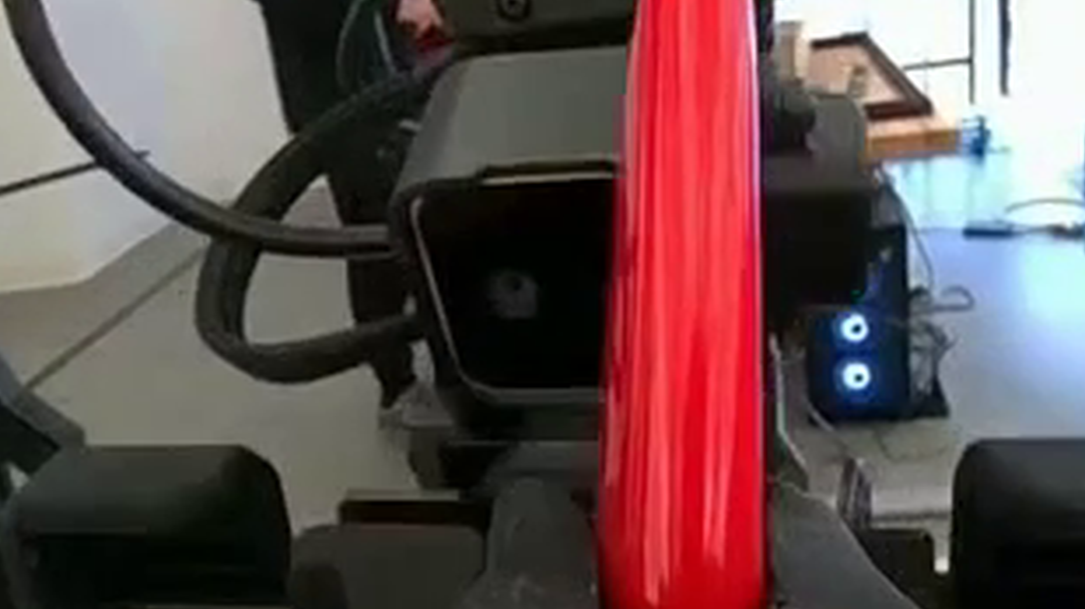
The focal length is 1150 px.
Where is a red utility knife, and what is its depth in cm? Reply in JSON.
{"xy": [684, 327], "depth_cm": 8.6}
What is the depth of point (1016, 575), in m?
0.159
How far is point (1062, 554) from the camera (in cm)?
15.6
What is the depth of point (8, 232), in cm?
425.0
